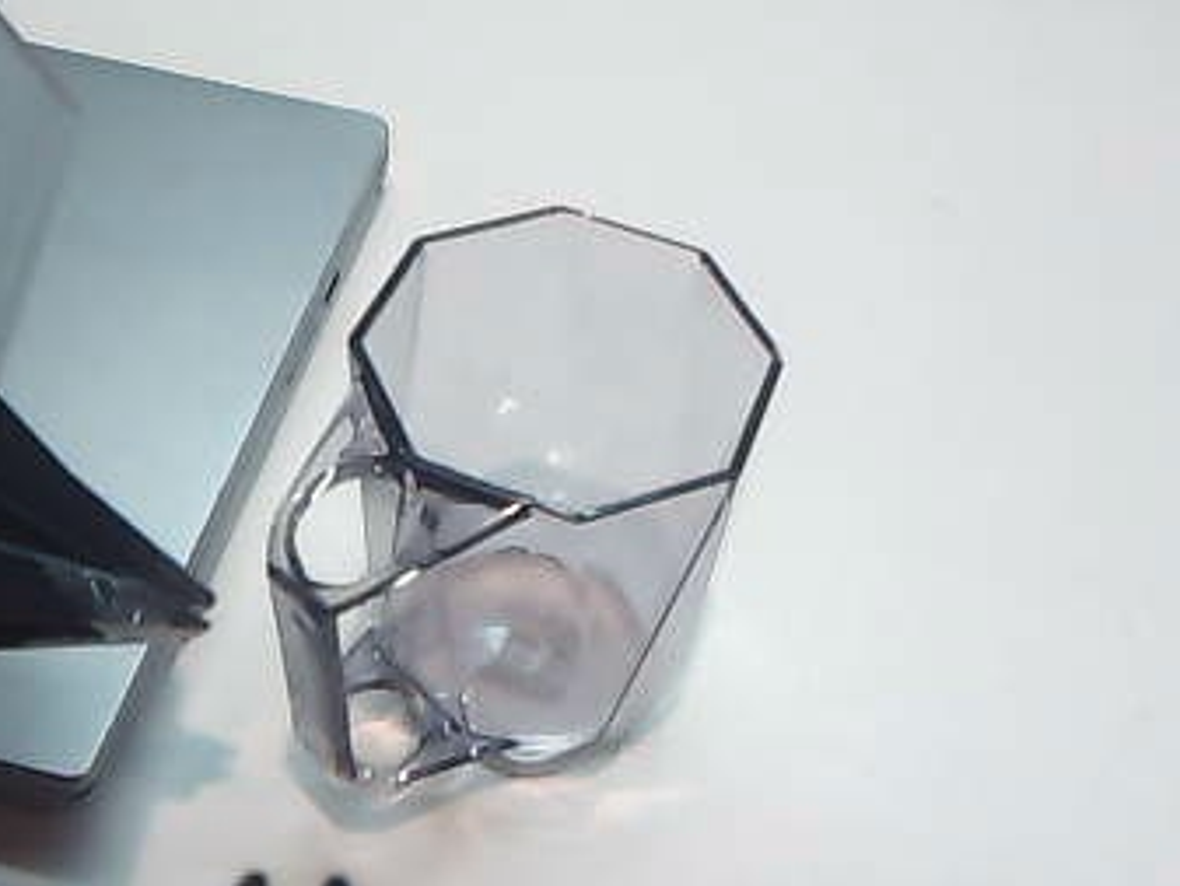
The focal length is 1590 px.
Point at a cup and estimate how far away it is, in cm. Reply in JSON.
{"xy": [561, 372], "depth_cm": 34.8}
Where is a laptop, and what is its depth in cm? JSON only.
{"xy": [211, 208], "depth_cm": 44.1}
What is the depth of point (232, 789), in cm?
34.2
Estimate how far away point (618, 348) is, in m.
0.337
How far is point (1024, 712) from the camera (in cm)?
36.6
